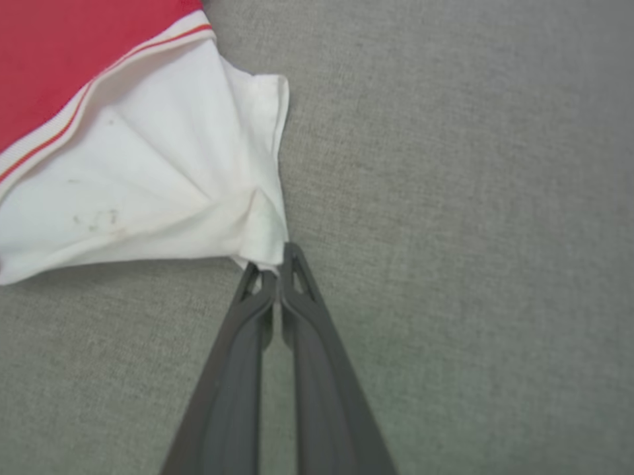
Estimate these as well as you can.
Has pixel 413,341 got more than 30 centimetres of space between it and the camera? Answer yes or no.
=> No.
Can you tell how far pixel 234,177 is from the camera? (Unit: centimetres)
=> 13.9 centimetres, roughly.
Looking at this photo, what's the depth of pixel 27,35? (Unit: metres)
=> Somewhere near 0.151 metres.
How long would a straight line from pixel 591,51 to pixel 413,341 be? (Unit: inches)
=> Somewhere around 8.6 inches.
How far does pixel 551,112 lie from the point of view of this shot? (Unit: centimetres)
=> Somewhere near 18.2 centimetres.
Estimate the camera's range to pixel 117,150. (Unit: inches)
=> Estimated at 5.6 inches.
